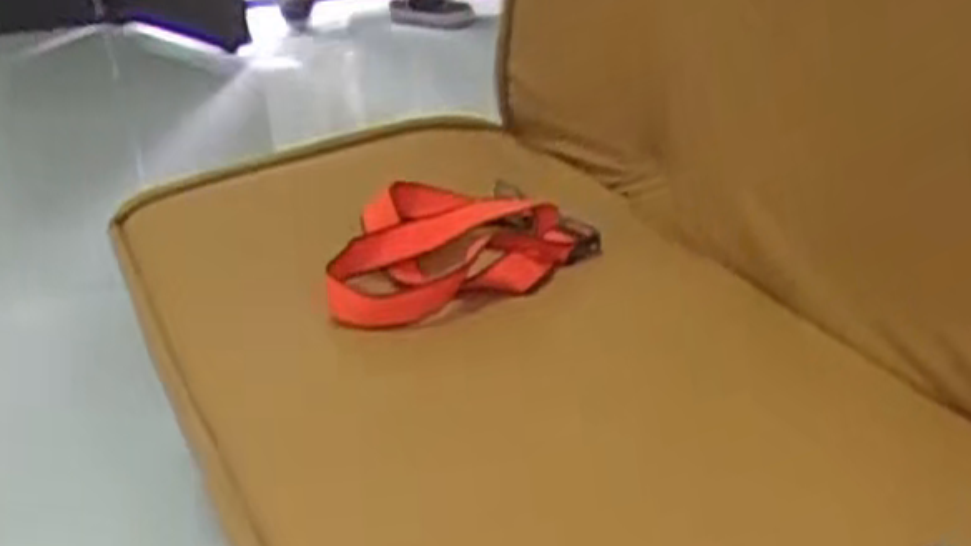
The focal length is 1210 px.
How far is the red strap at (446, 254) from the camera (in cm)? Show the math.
Edges: (326, 301), (595, 229)
Real span ~ 26.0 cm
Span in pixels = sqrt((595 - 326)**2 + (301 - 229)**2) = 278 px
Depth = focal length * real span / span in pixels = 1210 * 26.0 / 278 = 113.2 cm
